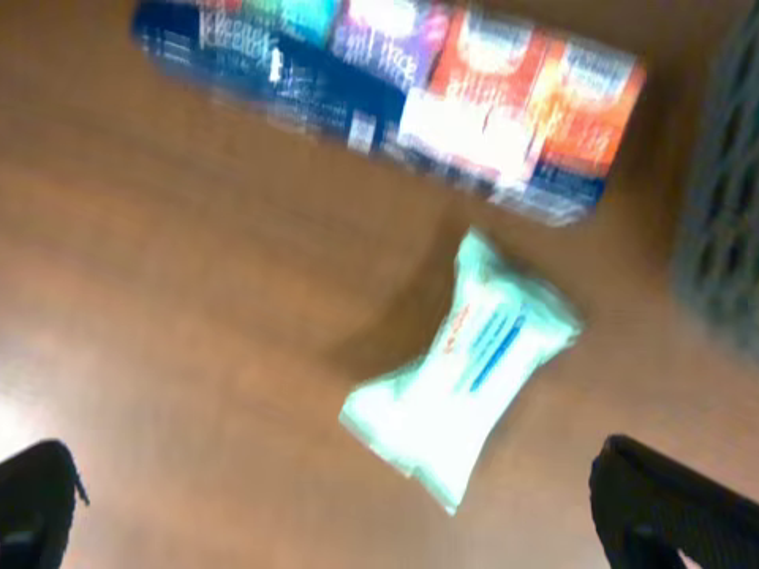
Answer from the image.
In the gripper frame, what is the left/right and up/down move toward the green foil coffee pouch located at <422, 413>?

Right 0.044 m, then down 0.114 m.

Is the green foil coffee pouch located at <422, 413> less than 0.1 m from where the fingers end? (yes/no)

No.

